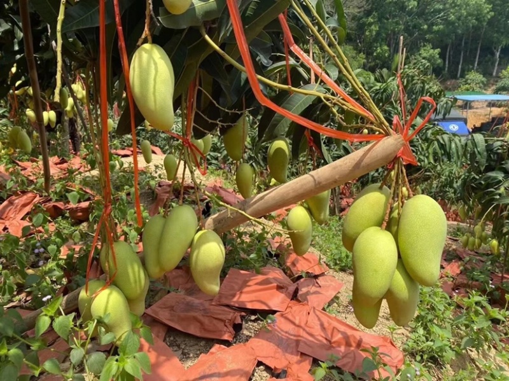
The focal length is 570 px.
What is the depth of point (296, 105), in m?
1.179
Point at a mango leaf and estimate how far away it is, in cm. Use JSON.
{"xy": [293, 107], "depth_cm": 117.7}
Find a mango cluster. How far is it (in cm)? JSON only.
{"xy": [392, 252], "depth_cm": 86.8}
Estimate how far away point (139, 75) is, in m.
0.798
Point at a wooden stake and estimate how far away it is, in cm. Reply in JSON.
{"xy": [310, 183], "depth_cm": 102.8}
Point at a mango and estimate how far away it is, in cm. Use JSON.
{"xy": [422, 238], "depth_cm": 86.6}
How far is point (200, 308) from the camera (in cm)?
160.9
